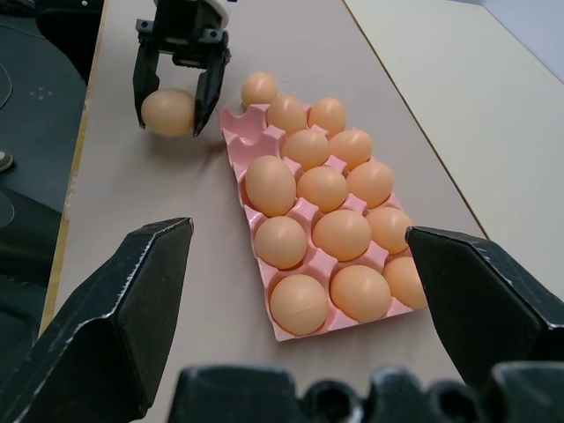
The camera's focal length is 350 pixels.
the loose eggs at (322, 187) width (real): 1.6in.
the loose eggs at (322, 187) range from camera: 11.0in.
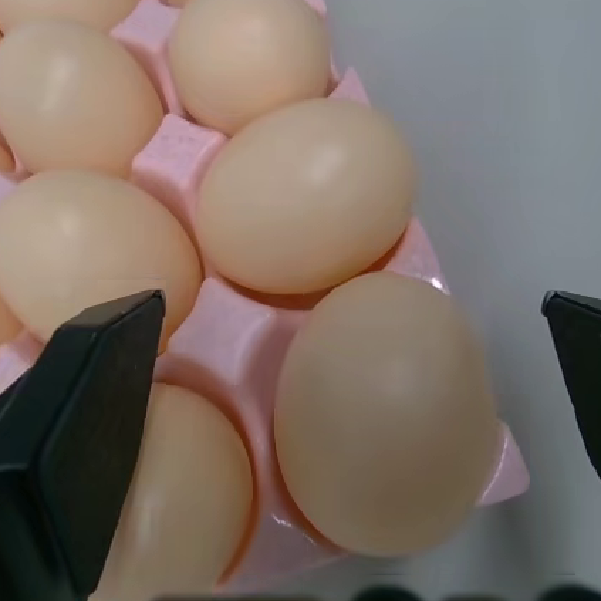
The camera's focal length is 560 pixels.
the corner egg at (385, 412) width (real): 1.5in.
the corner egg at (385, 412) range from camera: 3.3in.
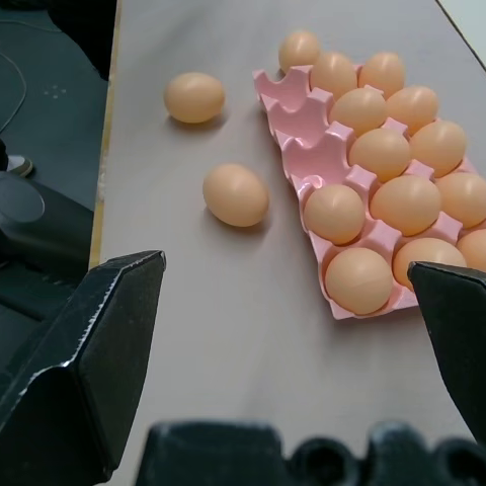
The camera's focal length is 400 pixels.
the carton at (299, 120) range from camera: 12.8in.
